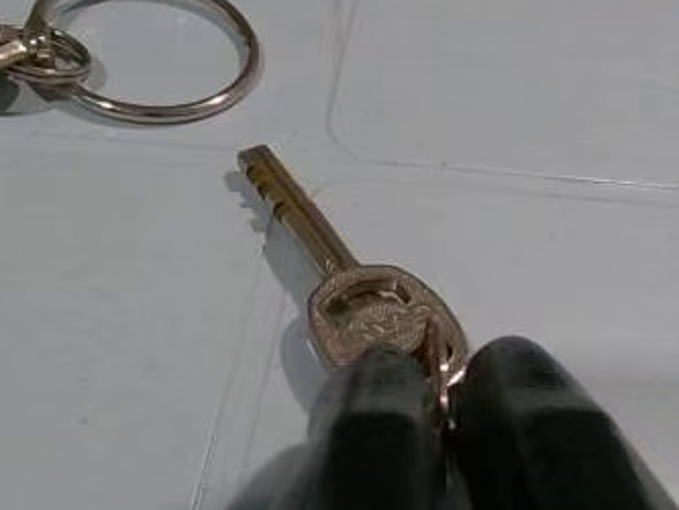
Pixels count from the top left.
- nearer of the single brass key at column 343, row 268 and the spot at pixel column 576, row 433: spot at pixel column 576, row 433
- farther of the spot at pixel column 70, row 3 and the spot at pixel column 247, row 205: spot at pixel column 70, row 3
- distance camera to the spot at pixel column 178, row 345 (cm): 12
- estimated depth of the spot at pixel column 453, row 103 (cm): 16
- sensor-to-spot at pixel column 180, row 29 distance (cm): 17
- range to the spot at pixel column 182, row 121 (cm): 15
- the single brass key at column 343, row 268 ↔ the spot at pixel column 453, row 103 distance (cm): 6
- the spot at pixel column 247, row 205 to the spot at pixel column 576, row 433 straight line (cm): 8
